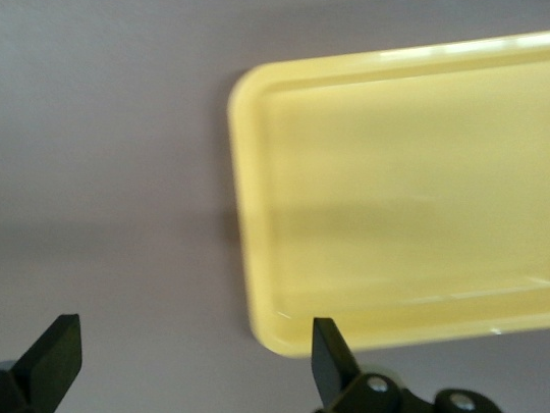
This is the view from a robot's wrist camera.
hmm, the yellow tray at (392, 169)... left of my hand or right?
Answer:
The yellow tray at (392, 169) is positioned to the gripper's right.
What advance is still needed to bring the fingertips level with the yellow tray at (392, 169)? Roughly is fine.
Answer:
Moving straight along its axis, the tool tip reaches the level of the yellow tray at (392, 169) after 19 centimetres.
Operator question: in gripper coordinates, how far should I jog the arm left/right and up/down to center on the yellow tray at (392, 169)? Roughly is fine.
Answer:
In the gripper's own frame, pointing the fingers straight at the yellow tray at (392, 169) calls for a shift of 16 centimetres right and 5 centimetres up.
